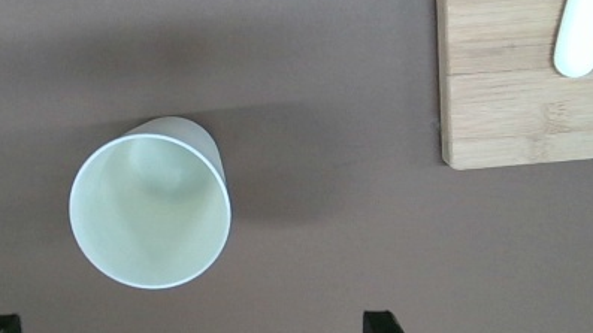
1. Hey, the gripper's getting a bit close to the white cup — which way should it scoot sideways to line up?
Left.
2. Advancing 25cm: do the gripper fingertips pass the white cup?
Yes.
